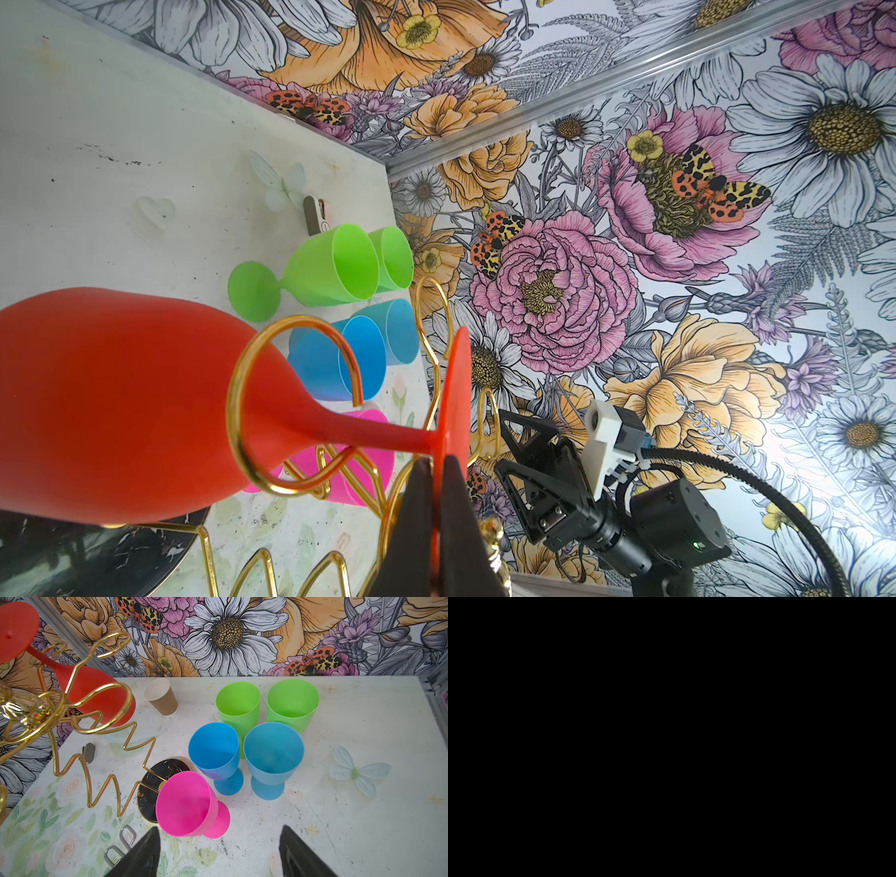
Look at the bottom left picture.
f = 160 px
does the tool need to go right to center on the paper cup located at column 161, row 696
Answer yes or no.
No
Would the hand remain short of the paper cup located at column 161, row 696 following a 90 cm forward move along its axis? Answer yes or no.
No
